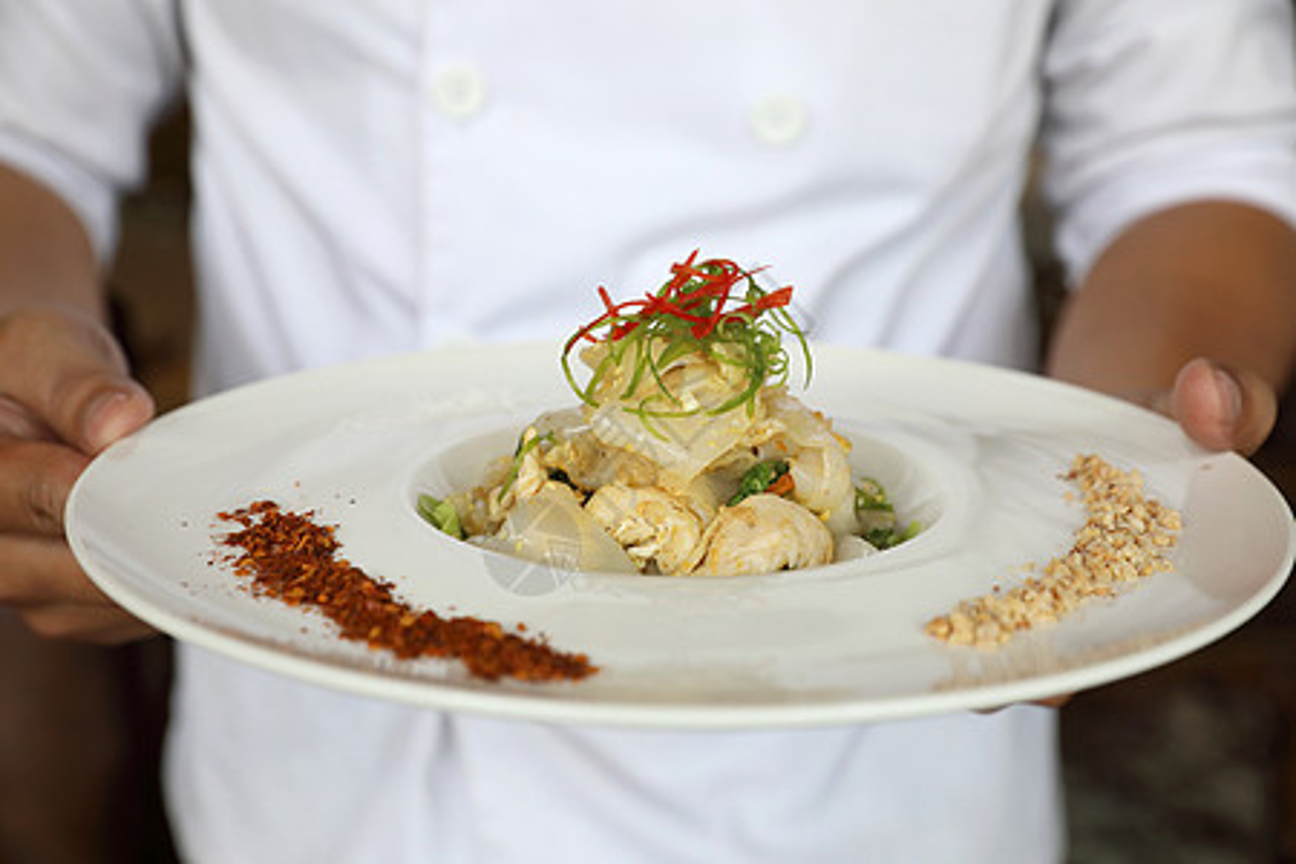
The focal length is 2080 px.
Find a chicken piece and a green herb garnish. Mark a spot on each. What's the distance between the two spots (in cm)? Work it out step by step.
Chicken piece: pixel (764, 540), depth ≈ 48.2 cm
Green herb garnish: pixel (692, 329), depth ≈ 52.0 cm
Difference in the image plane ≈ 5.3 cm
Depth difference = 52.0 - 48.2 = 3.8 cm
Distance = √(difference in the image plane² + depth difference²) = √(5.3² + 3.8²) = 6.5 cm
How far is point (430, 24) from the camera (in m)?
0.637
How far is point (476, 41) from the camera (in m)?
0.640
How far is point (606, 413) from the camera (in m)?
0.512
